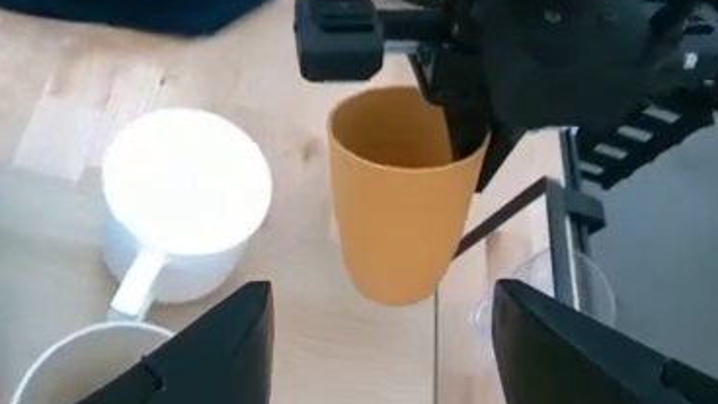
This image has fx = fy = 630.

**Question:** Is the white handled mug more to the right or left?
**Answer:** left

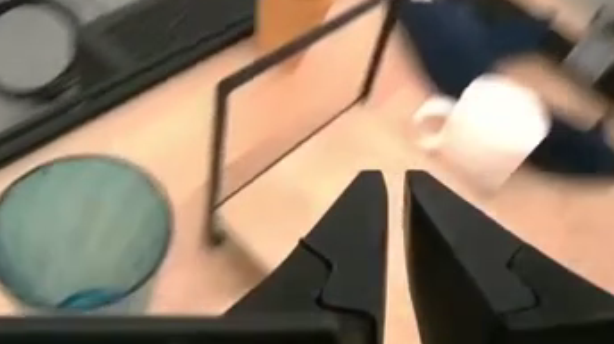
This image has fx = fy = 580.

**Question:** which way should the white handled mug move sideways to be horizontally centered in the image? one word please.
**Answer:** left

